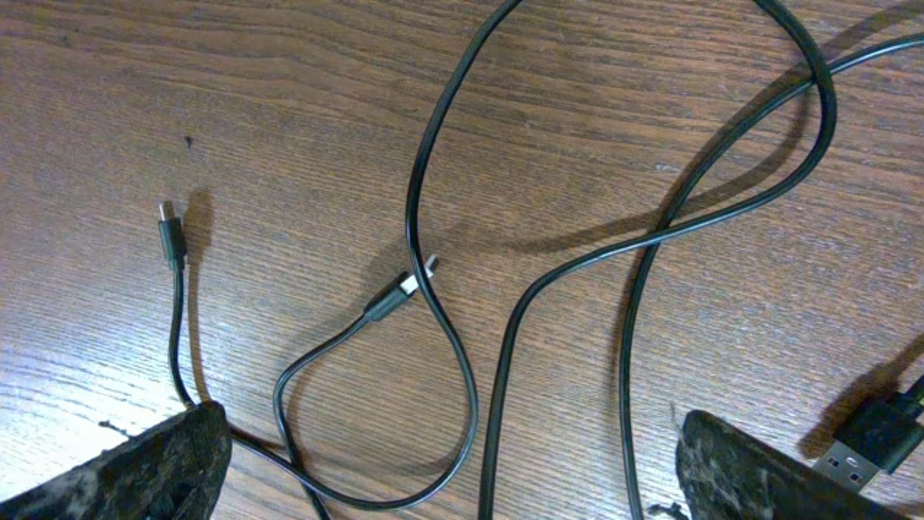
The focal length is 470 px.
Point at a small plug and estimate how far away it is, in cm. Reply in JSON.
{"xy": [171, 226], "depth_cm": 18.7}
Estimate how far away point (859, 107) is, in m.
0.139
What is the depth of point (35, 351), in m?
0.218
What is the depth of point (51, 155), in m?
0.205
